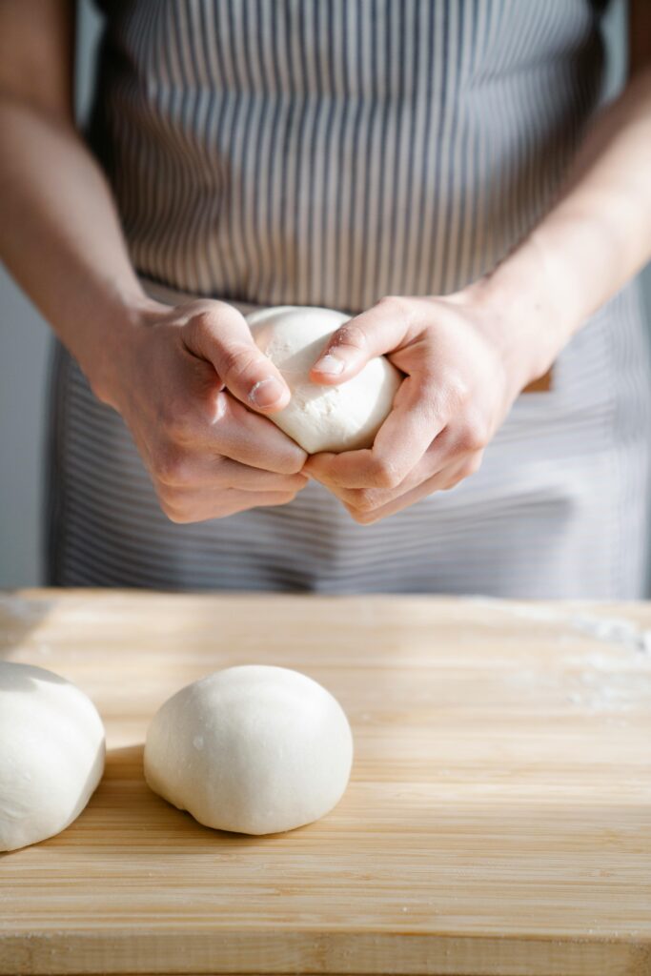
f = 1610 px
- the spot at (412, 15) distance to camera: 88.3 centimeters
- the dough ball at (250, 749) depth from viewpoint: 72.1 centimeters
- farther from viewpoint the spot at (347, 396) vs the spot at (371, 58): the spot at (371, 58)
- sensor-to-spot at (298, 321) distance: 73.9 centimeters
